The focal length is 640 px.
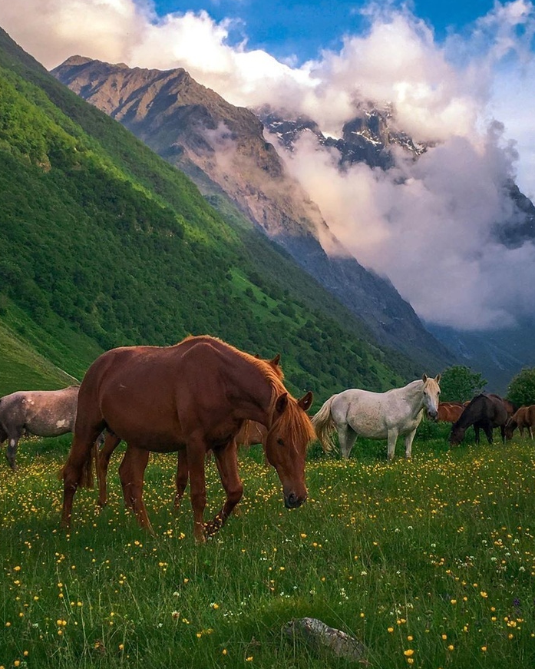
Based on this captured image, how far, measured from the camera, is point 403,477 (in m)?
14.3

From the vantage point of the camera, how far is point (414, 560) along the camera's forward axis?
7.82 m

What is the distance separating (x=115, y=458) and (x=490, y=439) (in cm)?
1477

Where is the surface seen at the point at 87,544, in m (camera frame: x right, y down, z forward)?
(-2.61, 3.05, 9.34)

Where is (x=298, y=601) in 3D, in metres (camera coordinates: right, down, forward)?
(0.28, 2.43, 5.89)

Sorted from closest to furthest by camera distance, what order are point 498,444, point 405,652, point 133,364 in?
point 405,652, point 133,364, point 498,444

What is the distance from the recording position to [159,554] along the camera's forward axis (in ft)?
27.3

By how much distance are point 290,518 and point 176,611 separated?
460cm

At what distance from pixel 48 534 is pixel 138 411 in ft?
7.51

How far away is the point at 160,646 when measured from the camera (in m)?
5.25

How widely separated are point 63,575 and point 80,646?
222 centimetres

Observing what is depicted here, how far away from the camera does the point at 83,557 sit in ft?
27.6

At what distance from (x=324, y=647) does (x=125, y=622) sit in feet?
5.72

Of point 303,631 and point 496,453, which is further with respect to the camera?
point 496,453

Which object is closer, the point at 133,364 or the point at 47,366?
the point at 133,364

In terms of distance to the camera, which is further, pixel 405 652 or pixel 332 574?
pixel 332 574

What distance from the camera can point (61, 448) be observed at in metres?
26.5

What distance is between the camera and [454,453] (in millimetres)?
21146

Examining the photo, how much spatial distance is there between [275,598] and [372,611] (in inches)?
36.1

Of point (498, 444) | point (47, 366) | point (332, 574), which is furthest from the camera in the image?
point (47, 366)

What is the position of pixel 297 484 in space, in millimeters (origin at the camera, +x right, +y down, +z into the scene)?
(395, 1986, 8540)

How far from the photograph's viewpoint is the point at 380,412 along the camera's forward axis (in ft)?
68.7

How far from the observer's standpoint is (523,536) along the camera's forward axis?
28.7 ft
